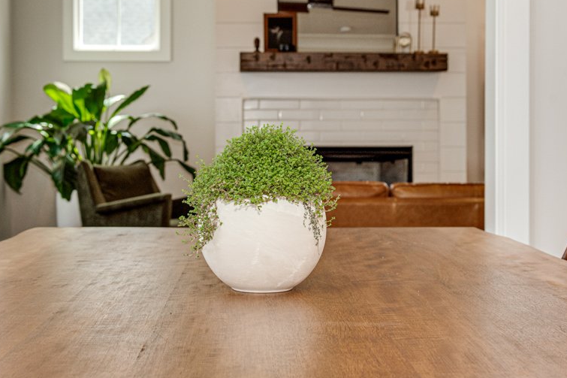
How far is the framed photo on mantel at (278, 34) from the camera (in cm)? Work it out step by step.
Opposite edges: (280, 12), (280, 51)
True span ≈ 31.2 cm
Apparent span = 51 − 12 = 39 px
Focal length ≈ 800 px
Distance = focal length × true span ÷ apparent span = 800 × 31.2 ÷ 39 = 640.0 cm
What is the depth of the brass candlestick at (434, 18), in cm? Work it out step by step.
Opposite edges: (434, 4), (434, 51)
True span ≈ 37.2 cm
Apparent span = 51 − 4 = 47 px
Distance = focal length × true span ÷ apparent span = 800 × 37.2 ÷ 47 = 633.2 cm
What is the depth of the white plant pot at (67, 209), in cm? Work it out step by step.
Opposite edges: (74, 191), (74, 227)
True span ≈ 26.7 cm
Apparent span = 227 − 191 = 36 px
Distance = focal length × true span ÷ apparent span = 800 × 26.7 ÷ 36 = 593.3 cm
